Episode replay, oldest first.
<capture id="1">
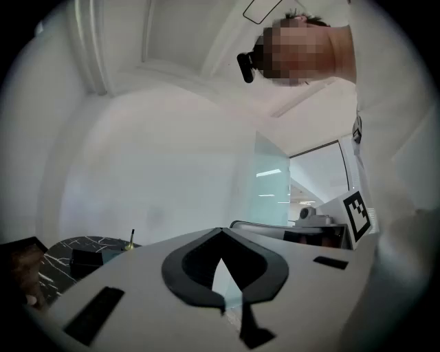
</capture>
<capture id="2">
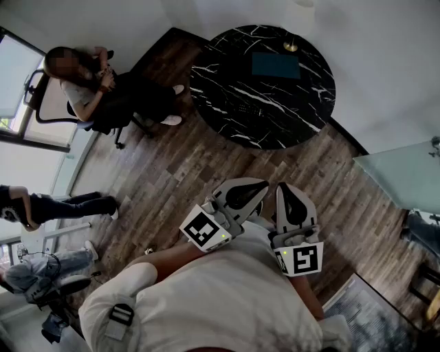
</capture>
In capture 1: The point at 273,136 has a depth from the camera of two hundred three centimetres.
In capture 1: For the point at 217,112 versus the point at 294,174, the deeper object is the point at 294,174.
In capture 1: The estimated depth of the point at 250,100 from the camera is one hundred ninety-two centimetres.
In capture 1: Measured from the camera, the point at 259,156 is one hundred forty-one centimetres away.
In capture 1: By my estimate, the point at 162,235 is seventy-six centimetres from the camera.
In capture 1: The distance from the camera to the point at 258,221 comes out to one hundred twenty-two centimetres.
